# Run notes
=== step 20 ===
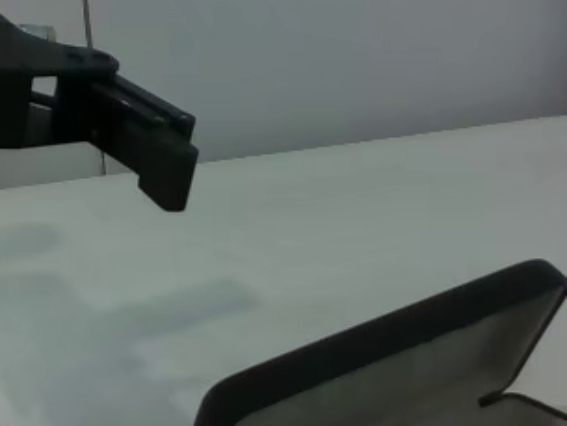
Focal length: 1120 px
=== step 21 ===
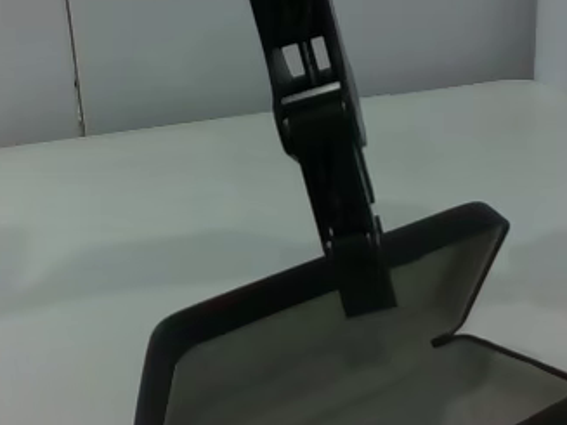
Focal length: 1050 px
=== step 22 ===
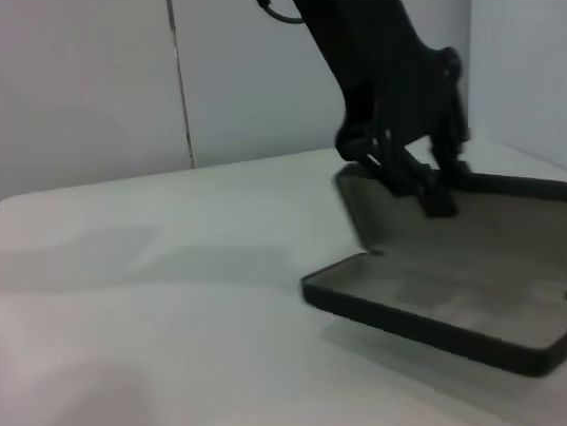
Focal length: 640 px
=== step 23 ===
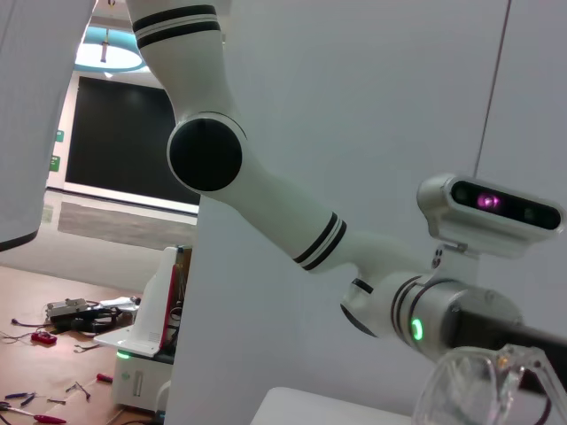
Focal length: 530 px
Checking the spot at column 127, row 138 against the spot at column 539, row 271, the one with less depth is the spot at column 539, row 271.
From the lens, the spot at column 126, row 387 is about 2160 millimeters away.
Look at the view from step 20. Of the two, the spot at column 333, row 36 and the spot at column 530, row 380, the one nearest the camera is the spot at column 530, row 380.
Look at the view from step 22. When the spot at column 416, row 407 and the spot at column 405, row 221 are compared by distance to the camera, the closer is the spot at column 416, row 407.
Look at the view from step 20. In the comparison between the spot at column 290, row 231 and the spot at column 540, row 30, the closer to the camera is the spot at column 290, row 231.
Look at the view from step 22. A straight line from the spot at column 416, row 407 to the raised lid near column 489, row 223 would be 119 millimeters long.
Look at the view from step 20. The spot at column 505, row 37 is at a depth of 911 millimeters.
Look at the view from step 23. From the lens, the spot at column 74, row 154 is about 5235 millimeters away.
